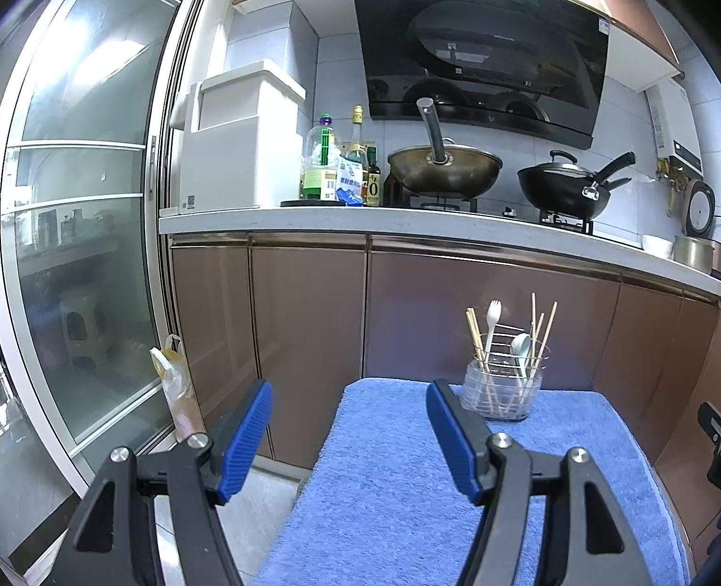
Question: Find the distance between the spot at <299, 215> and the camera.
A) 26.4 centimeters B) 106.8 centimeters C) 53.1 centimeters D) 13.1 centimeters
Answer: C

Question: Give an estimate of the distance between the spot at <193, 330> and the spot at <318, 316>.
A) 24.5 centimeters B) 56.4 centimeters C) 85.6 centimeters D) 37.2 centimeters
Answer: D

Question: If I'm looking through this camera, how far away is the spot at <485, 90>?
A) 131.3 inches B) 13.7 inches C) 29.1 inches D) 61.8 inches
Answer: C

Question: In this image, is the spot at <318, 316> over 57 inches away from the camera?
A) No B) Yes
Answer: A

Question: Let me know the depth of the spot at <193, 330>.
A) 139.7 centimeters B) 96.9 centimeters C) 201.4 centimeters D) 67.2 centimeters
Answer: D

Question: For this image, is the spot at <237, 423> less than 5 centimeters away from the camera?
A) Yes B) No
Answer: B

